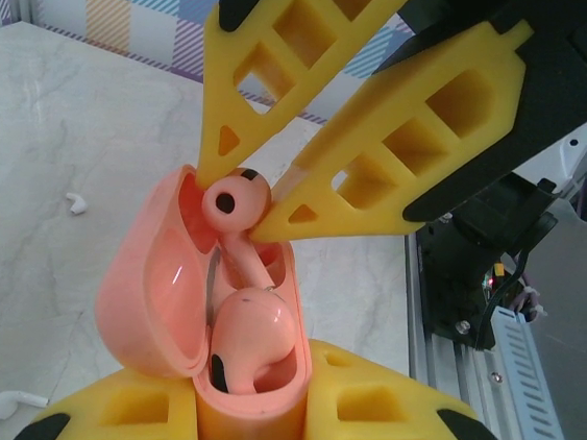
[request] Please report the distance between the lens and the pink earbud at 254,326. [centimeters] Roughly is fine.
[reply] Around 7 cm.
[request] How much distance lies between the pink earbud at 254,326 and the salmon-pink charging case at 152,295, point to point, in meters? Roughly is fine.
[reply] About 0.02 m apart.
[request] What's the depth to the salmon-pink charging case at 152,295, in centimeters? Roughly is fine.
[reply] It's 6 cm away.
